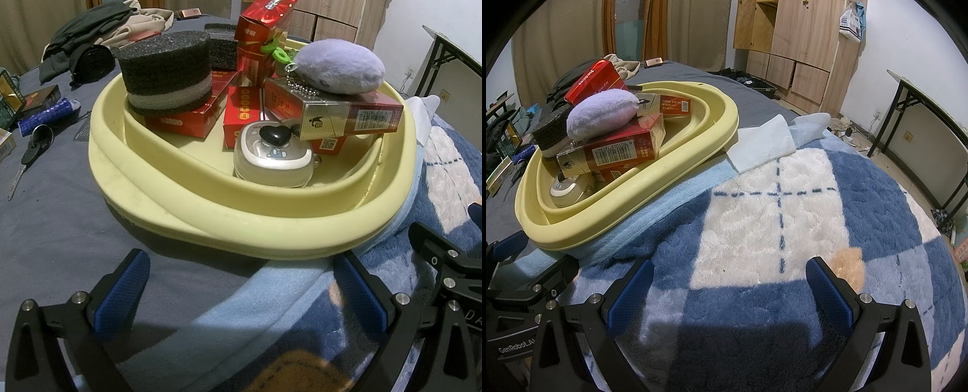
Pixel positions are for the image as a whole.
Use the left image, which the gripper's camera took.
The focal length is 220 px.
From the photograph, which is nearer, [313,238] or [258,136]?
[313,238]

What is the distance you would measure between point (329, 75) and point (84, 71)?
13.41 inches

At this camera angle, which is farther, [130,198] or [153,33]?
[153,33]

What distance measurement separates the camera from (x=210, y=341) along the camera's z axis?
79 mm

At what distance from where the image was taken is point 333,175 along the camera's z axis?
0.149m

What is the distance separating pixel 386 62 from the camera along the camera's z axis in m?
1.251

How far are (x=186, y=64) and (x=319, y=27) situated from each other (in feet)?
5.779

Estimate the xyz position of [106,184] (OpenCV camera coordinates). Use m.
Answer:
(-0.068, -0.005, 0.094)

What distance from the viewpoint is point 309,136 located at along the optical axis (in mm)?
114

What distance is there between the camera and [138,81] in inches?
4.85

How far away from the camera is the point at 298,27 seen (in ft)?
4.354

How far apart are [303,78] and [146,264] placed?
0.142 meters

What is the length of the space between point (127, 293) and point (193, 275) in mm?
38

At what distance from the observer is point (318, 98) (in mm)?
103

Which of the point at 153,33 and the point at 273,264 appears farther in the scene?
the point at 153,33

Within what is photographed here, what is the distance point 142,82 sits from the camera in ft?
0.408

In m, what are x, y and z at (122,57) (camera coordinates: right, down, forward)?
(-0.083, -0.095, 0.110)
